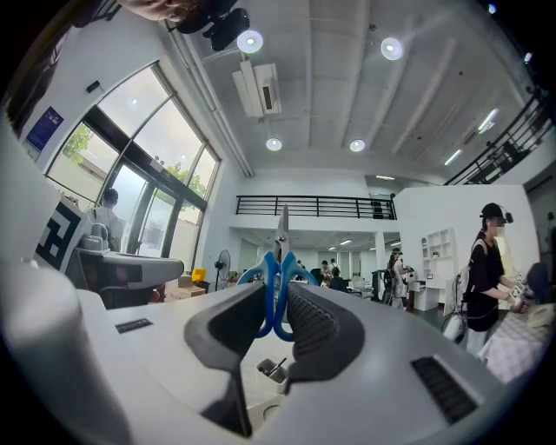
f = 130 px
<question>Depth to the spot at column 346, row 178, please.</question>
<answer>4597 millimetres.</answer>
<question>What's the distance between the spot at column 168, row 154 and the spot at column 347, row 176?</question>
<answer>5690 millimetres.</answer>
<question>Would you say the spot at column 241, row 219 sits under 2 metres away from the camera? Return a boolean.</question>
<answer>False</answer>
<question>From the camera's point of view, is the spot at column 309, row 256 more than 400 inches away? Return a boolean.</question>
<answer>False</answer>
